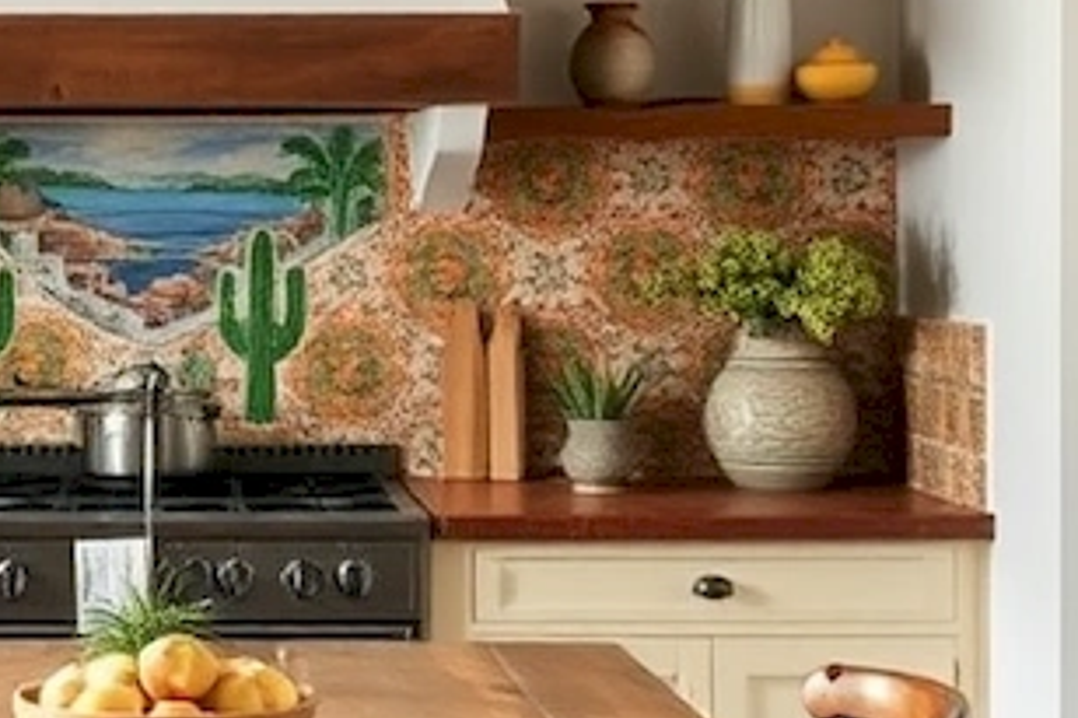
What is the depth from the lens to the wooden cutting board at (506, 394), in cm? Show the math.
Opposite edges: (505, 304), (507, 484)
True size parallel to the image plane ≈ 35.0 cm
Size in pixels = √((507 − 505)² + (484 − 304)²) = 180 px
Focal length ≈ 2930 px
Depth = focal length × true size ÷ size in pixels = 2930 × 35.0 ÷ 180 = 569.7 cm
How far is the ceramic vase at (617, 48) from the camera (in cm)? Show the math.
Opposite edges: (611, 1), (611, 107)
True size parallel to the image plane ≈ 20.4 cm
Size in pixels = 107 − 1 = 106 px
Depth = focal length × true size ÷ size in pixels = 2930 × 20.4 ÷ 106 = 563.9 cm
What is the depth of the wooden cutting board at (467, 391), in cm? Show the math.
Opposite edges: (464, 300), (464, 481)
True size parallel to the image plane ≈ 35.4 cm
Size in pixels = 481 − 300 = 181 px
Depth = focal length × true size ÷ size in pixels = 2930 × 35.4 ÷ 181 = 573.0 cm
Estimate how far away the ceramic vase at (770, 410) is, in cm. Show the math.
Opposite edges: (778, 328), (778, 495)
True size parallel to the image plane ≈ 31.3 cm
Size in pixels = 495 − 328 = 167 px
Depth = focal length × true size ÷ size in pixels = 2930 × 31.3 ÷ 167 = 549.2 cm
